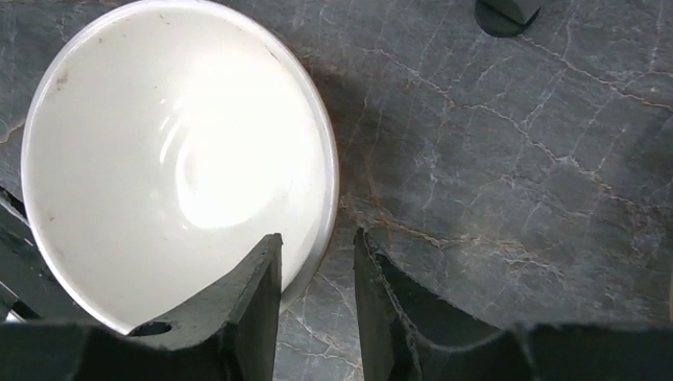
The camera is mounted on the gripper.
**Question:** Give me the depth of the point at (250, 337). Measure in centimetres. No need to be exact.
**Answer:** Around 8 cm.

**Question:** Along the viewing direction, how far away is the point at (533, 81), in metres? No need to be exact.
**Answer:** The depth is 0.18 m.

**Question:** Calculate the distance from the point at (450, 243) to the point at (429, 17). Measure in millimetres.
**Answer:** roughly 92 mm

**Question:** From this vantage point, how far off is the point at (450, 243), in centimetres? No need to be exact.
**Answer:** Its depth is about 19 cm.

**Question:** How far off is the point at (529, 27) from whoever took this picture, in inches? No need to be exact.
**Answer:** 7 in or so.

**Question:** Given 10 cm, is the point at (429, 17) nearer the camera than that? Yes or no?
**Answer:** No

